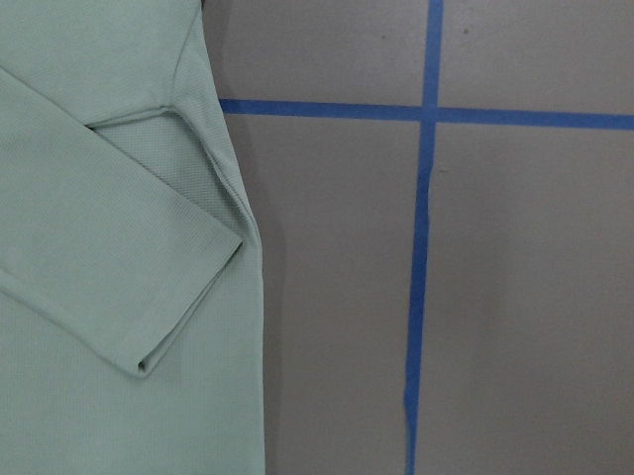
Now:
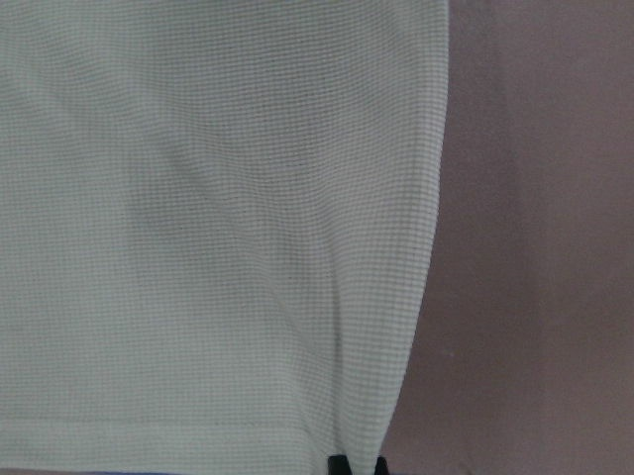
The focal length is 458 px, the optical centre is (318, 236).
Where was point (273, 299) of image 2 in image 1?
out of view
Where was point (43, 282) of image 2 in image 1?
out of view
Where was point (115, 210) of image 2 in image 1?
out of view
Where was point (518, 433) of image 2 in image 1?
out of view
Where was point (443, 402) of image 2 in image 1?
out of view
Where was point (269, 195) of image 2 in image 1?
out of view
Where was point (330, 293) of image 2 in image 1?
out of view
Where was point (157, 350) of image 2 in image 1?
out of view
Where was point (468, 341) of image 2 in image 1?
out of view
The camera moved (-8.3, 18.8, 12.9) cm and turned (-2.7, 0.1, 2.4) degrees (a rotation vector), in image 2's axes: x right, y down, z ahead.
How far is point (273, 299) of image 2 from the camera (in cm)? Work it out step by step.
Same point in image 1: out of view, so can't triangulate
Depth: about 18.2 cm
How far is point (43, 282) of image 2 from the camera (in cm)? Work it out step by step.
Same point in image 1: out of view, so can't triangulate
Depth: about 19.3 cm
